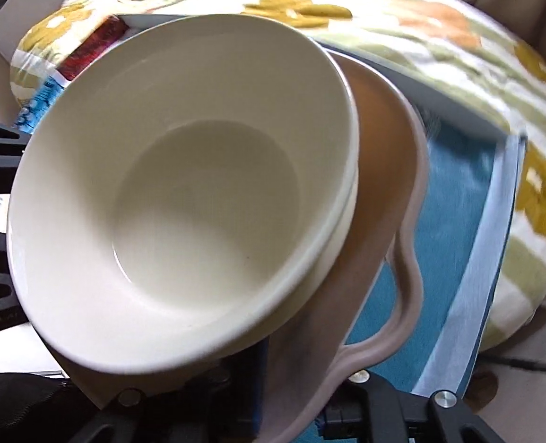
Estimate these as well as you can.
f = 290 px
Question: For this image, determine the depth of the spot at column 342, row 33.
Answer: Approx. 0.560 metres.

Question: How far back from the lens is the spot at column 88, row 237?
Answer: Approx. 0.103 metres.

Question: Note to self: check how much farther the spot at column 229, row 40 is from the camera than the spot at column 288, row 391.
Answer: Approx. 0.027 metres.

